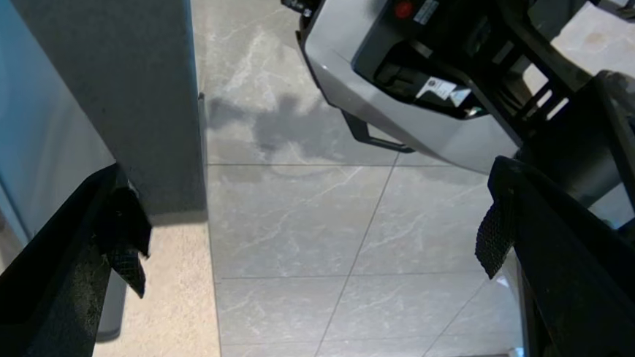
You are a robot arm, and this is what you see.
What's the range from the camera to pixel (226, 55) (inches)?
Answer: It's about 36.7 inches away.
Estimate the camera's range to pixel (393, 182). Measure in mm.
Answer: Depth: 1261 millimeters.
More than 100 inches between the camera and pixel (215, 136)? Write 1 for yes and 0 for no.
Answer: 0
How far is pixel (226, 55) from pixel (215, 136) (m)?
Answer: They're about 0.215 meters apart.
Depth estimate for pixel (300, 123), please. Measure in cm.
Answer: About 107.7 centimeters.
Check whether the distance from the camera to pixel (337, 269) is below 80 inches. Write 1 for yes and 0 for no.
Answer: 1
